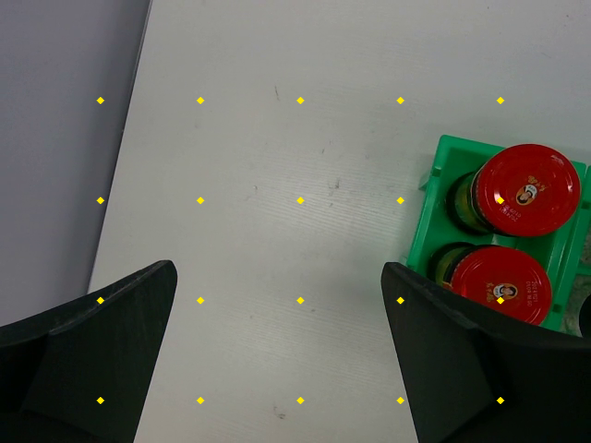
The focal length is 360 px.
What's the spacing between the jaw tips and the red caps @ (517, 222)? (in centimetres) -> 19.3
